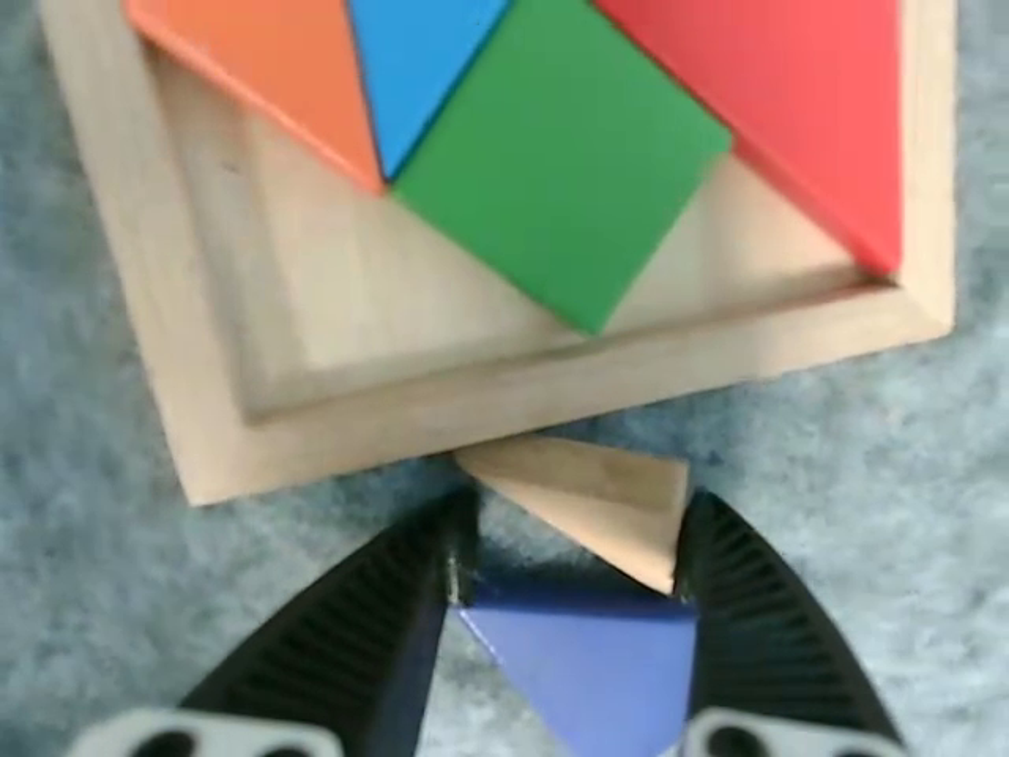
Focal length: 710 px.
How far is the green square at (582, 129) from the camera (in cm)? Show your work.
Physical size: about 3.4 cm
Opposite edges: (491, 263), (638, 49)
Size in the image = sqrt((638 - 491)^2 + (263 - 49)^2) = 260 px
Distance from the camera = focal length * physical size / size in the image = 710 * 3.4 / 260 = 9.3 cm
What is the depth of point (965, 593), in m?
0.141
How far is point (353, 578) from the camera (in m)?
0.098
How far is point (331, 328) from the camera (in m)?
0.101
